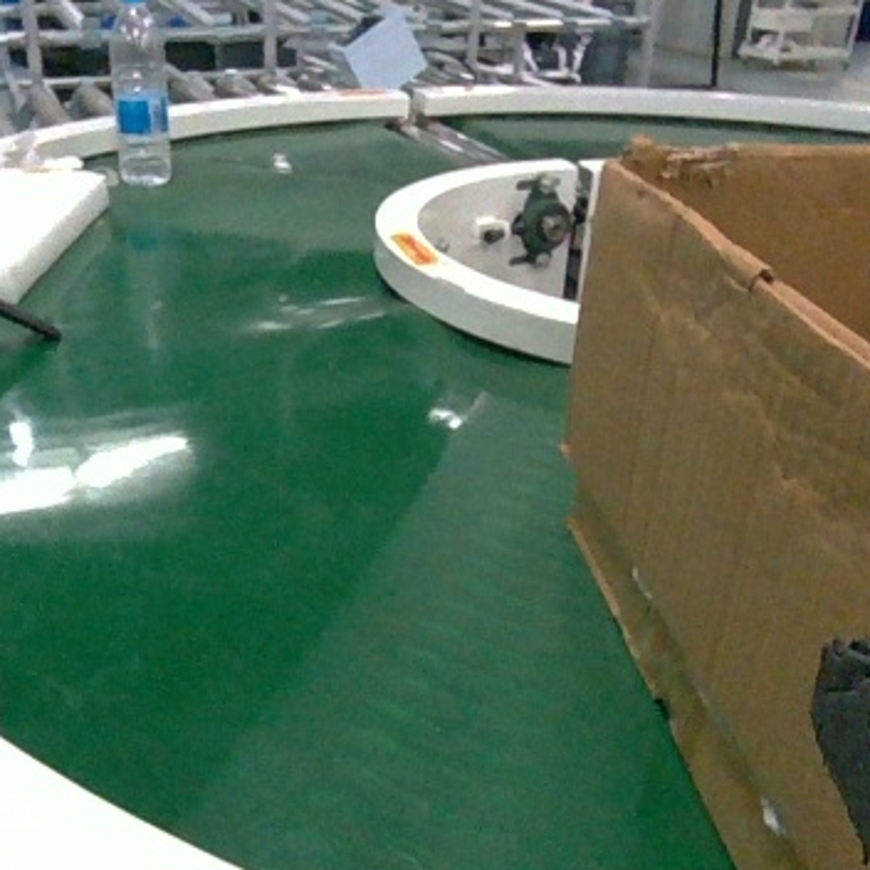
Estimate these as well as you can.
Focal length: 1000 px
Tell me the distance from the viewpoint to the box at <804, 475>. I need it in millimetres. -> The distance from the camera to the box at <804, 475> is 287 mm.
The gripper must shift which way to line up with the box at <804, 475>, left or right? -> Aligning the TCP with the box at <804, 475> requires a shift to the right.
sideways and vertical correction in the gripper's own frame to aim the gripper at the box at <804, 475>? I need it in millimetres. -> To line the gripper up with the box at <804, 475> in its own frame, it should move 130 mm to the right and 80 mm down.
